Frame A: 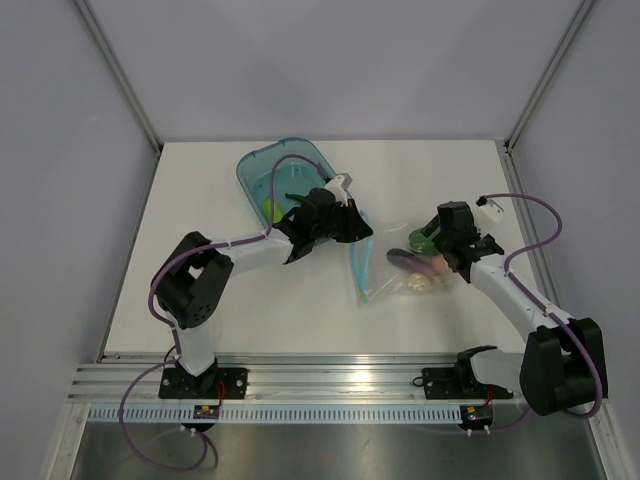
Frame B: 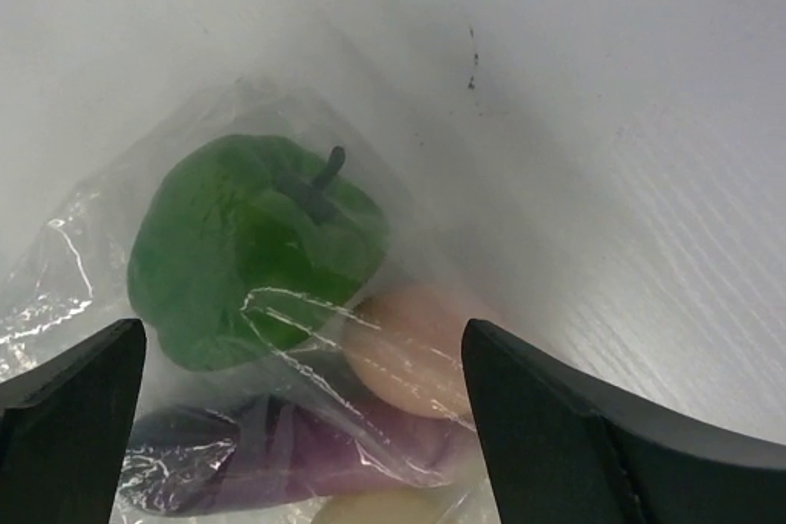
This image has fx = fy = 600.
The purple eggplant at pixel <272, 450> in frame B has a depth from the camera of 8.8 inches.
